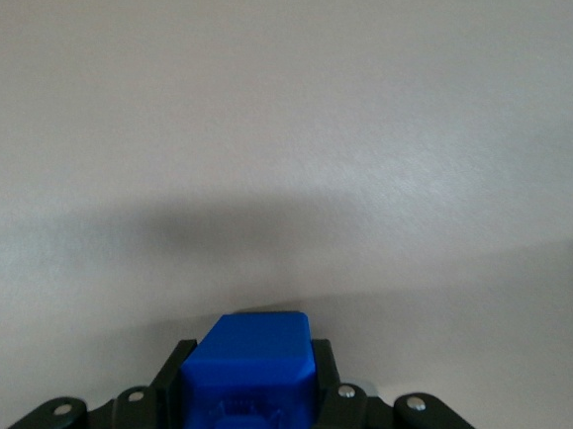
Q1. What distance is the spot at 4,389 from the camera at?
A1. 20.6 cm

Q2. Looking at this photo, what's the depth of the spot at 207,301?
A2. 20.3 cm

Q3. Could you work out the distance between the spot at 207,301 and the spot at 163,236?
A3. 4.2 cm

Q4. In this picture, how far from the camera is the spot at 163,236?
A4. 20.4 cm

Q5. what depth is the spot at 444,234 at
A5. 20.0 cm

Q6. Report the depth value at the spot at 169,242.
A6. 20.4 cm

Q7. Give the depth of the spot at 247,26 relative to the camera.
A7. 20.4 cm

Q8. does the spot at 137,123 sit further than 9 cm away from the lens
A8. Yep

